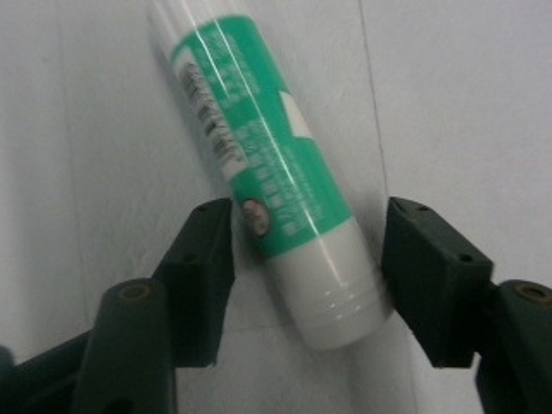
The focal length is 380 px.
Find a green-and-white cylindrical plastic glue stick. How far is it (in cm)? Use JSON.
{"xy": [323, 269], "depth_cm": 8.6}
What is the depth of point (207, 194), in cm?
11.0
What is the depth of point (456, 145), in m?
0.11
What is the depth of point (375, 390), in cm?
11.0
